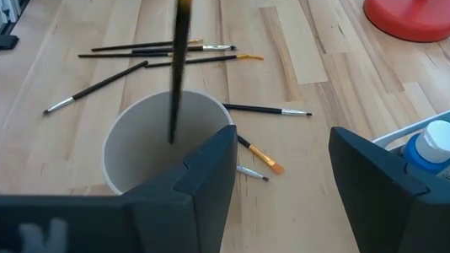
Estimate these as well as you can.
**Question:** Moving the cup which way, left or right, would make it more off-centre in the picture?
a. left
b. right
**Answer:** a

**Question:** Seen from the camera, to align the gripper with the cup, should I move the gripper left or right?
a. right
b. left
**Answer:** b

